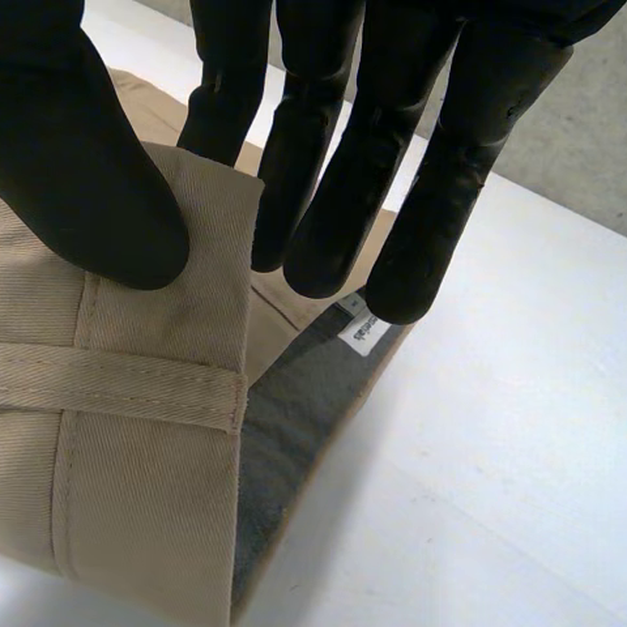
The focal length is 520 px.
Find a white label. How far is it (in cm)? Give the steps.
Location: (370, 332)
Edges: (351, 321), (377, 341)
Span in the image = sqrt((377 - 351)^2 + (341 - 321)^2) = 33 px
Actual span: about 1.7 cm
Distance = focal length * actual span / span in the image = 520 * 1.7 / 33 = 26.8 cm
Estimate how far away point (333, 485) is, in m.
0.191
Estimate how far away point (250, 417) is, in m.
0.206
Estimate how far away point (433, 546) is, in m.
0.182
